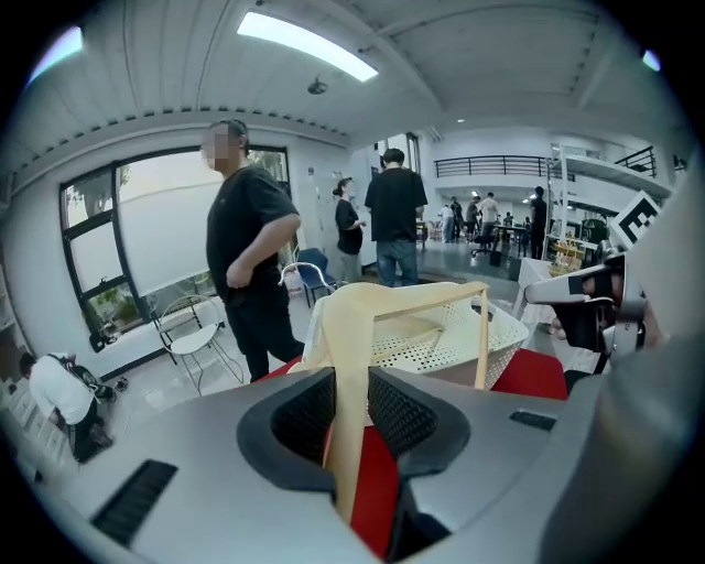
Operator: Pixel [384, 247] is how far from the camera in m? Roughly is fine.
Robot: 1.6
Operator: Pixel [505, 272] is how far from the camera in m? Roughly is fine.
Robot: 2.5
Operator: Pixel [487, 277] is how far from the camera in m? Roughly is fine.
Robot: 2.4
